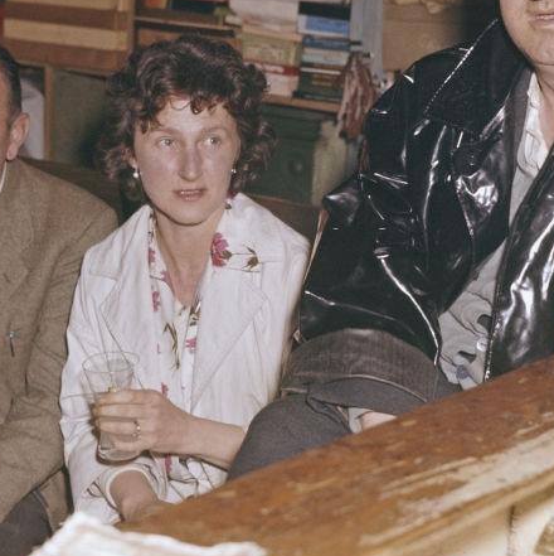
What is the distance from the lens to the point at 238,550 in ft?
4.16

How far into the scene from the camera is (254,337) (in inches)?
117

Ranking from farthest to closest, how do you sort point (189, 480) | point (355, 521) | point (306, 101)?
1. point (306, 101)
2. point (189, 480)
3. point (355, 521)

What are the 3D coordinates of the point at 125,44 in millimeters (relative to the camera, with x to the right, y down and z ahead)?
(-680, -1043, 6561)

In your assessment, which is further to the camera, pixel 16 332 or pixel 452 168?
pixel 16 332

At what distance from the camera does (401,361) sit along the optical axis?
218cm

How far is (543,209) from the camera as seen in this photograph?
2.41m

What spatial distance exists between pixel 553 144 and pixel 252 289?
30.6 inches

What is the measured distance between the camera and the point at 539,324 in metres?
2.40

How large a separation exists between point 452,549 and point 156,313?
49.1 inches

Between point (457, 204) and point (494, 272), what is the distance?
0.13m

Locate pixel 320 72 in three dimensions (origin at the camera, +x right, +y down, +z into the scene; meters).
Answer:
(0.17, -0.82, 5.88)

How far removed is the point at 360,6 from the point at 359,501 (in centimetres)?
441

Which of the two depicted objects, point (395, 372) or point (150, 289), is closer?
point (395, 372)

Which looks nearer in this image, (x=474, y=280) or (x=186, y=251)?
(x=474, y=280)

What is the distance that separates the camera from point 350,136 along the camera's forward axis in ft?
19.1

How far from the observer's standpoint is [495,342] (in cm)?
242

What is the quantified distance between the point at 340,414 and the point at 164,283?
909mm

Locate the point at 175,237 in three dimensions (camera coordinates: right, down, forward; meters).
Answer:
(-0.21, -0.08, 3.03)

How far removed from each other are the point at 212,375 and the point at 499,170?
0.78 m

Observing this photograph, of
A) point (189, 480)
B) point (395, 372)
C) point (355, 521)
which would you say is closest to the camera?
point (355, 521)

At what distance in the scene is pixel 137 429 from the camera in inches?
105

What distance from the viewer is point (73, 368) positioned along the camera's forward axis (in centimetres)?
307
